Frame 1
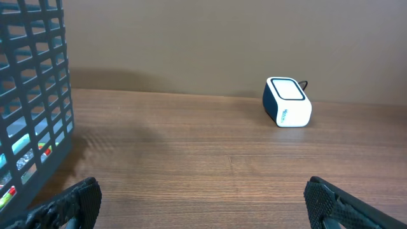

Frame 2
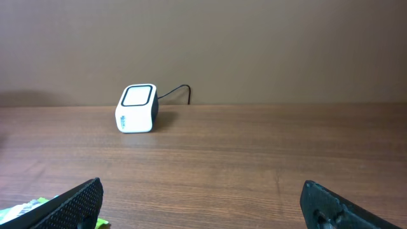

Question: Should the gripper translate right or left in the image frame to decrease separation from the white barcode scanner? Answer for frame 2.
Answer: left

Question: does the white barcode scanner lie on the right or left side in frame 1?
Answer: right

